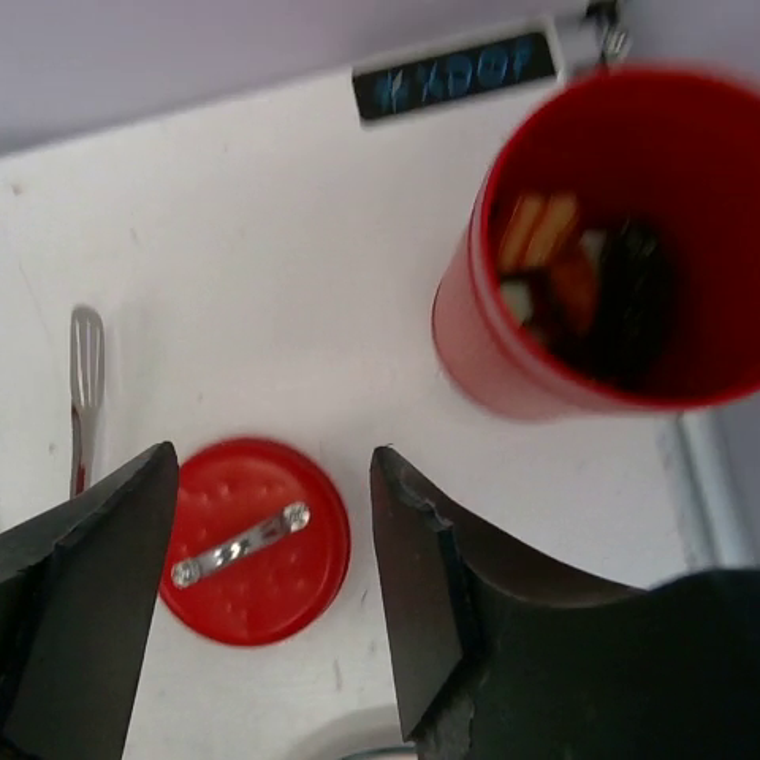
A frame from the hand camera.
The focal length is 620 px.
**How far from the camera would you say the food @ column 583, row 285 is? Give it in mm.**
275 millimetres from the camera.

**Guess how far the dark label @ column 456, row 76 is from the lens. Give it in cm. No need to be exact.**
Depth: 35 centimetres.

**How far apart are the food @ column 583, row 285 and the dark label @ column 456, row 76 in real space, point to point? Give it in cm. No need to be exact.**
Straight line: 15 centimetres.

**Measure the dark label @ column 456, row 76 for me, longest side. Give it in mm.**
Best guess, 111 millimetres.

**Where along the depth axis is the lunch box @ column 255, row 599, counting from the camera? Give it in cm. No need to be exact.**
Estimated at 32 centimetres.

